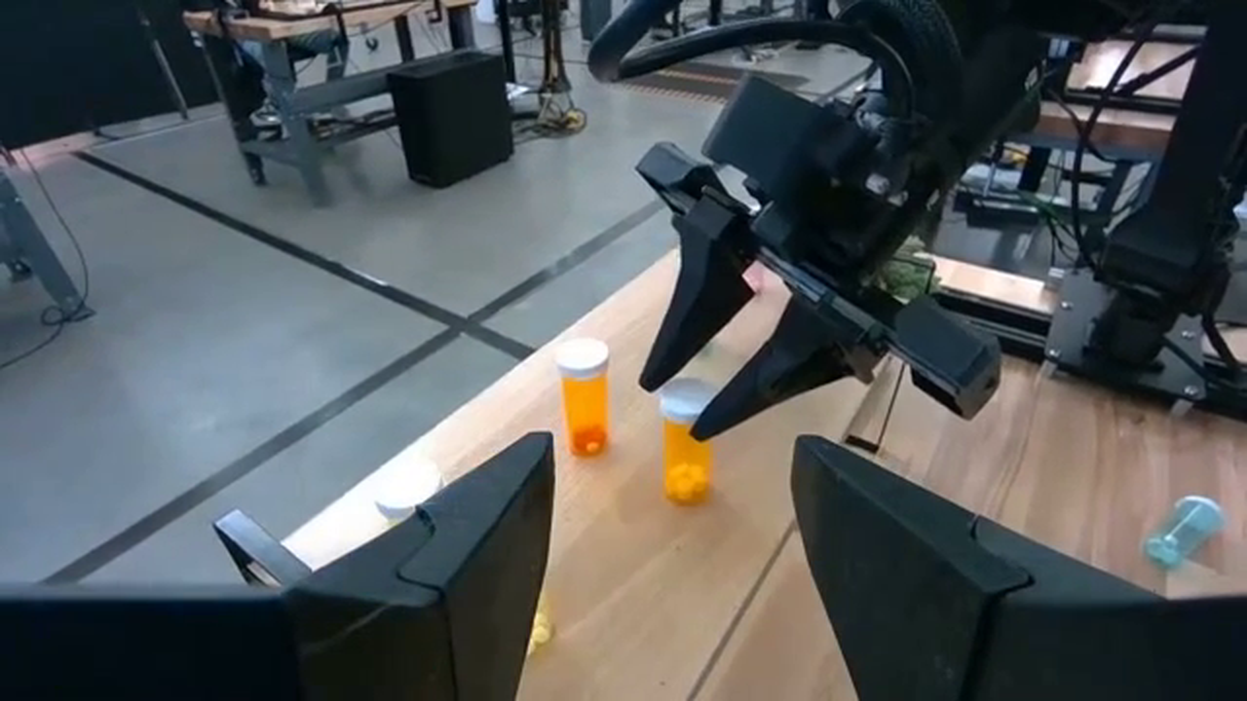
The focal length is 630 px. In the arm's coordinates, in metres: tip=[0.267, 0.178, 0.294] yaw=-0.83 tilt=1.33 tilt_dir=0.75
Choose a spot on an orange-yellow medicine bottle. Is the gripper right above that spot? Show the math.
Orange-yellow medicine bottle: at (581, 357)
Where the gripper would land: below the image
Error right in the image ≈ -0.036 m
Error up in the image ≈ 0.175 m
Image right, in the arm's axes = (cos(yaw), sin(yaw)) = (cos(-0.83), sin(-0.83)) = (0.675, -0.738)
Image up, in the arm's axes = (-sin(yaw), cos(yaw)) = (0.738, 0.675)
Move = error right × image right + error up × image up = -0.036 × (0.675, -0.738) + 0.175 × (0.738, 0.675) = (0.105, 0.145) m
New position = tip + move = (0.267, 0.178) + (0.105, 0.145) = (0.372, 0.323) m
Distance to move = √(0.105² + 0.145²) = 0.179 m
Lined up (within 0.02 m)? 0.179 ≥ 0.02, so no
